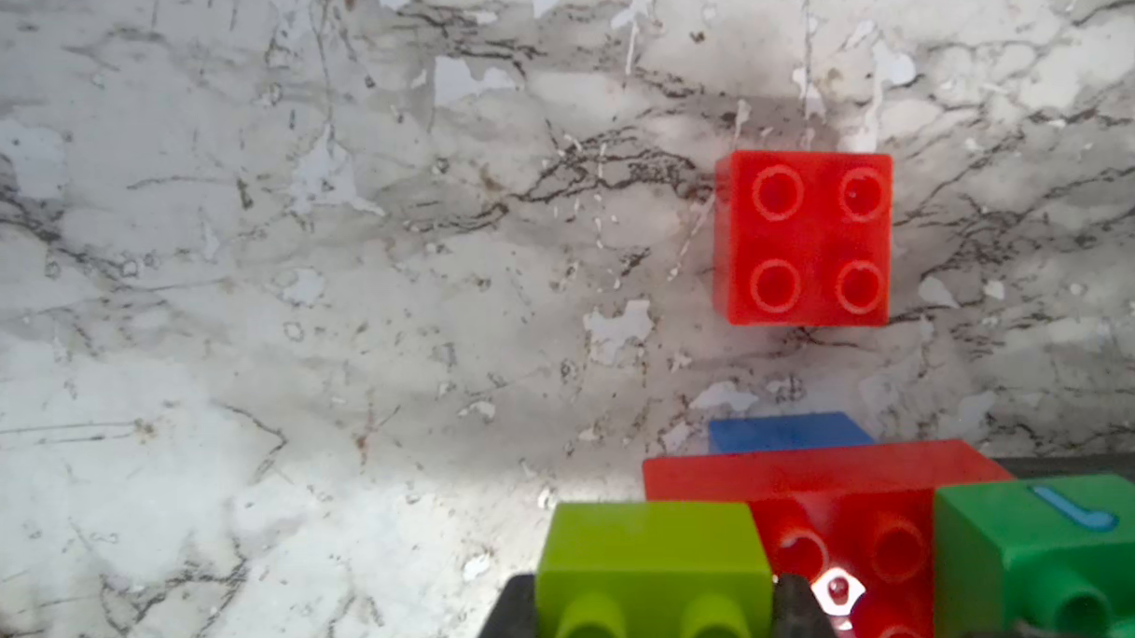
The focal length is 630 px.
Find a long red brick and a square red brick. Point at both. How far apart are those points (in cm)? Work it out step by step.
Long red brick: at (823, 484), depth ≈ 10.5 cm
Square red brick: at (805, 237), depth ≈ 11.6 cm
Gap in the image plane ≈ 3.9 cm
Depth gap = 11.6 − 10.5 = 1.1 cm
Distance = √(gap in the image plane² + depth gap²) = √(3.9² + 1.1²) = 4.1 cm
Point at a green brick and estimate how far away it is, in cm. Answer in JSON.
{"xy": [1075, 568], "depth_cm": 8.1}
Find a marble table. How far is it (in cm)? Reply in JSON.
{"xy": [227, 162], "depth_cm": 13.0}
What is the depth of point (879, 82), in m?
0.14
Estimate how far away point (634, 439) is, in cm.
13.9
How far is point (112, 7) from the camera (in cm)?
12.7
